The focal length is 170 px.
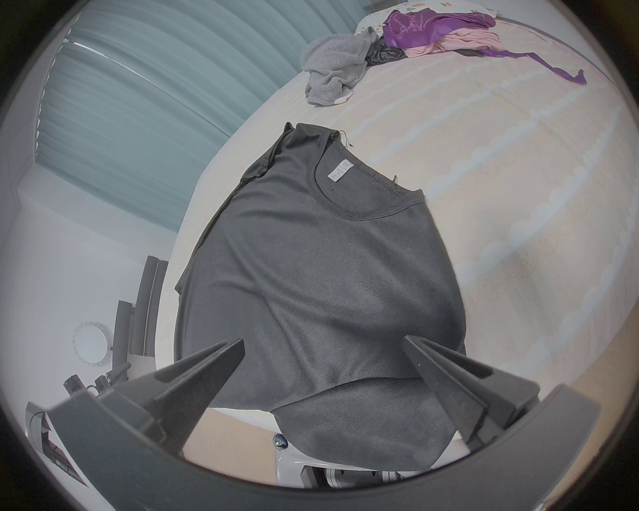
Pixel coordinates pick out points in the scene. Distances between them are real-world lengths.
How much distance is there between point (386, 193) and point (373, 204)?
0.016 meters

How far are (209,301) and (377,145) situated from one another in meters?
0.378

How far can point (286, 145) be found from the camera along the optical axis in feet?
0.961

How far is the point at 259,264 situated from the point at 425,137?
258mm

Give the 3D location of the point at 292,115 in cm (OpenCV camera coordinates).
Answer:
(-7.2, -38.5, 39.4)

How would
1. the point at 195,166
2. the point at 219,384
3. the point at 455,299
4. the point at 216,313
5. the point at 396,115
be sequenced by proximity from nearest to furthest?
the point at 219,384, the point at 455,299, the point at 396,115, the point at 216,313, the point at 195,166

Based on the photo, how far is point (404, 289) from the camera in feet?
0.386

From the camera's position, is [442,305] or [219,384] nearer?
[219,384]

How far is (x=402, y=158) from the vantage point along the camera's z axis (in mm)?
159

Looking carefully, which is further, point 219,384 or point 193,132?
point 193,132

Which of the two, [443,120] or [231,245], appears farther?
[231,245]

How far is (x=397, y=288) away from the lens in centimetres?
12.1

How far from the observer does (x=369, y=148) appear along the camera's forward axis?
0.191 m

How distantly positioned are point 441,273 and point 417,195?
7.2 centimetres

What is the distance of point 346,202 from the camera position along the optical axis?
180 millimetres

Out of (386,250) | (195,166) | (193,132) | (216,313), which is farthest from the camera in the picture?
(195,166)

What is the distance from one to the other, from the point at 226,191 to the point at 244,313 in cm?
41.2

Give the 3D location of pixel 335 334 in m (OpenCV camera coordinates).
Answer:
(0.014, 0.065, 0.135)

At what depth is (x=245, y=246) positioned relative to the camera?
0.267m

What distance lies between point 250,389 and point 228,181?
1.841ft

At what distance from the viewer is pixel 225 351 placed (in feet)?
0.233

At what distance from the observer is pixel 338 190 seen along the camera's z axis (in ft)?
0.634

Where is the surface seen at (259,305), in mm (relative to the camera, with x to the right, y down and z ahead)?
(-73, 62, 203)
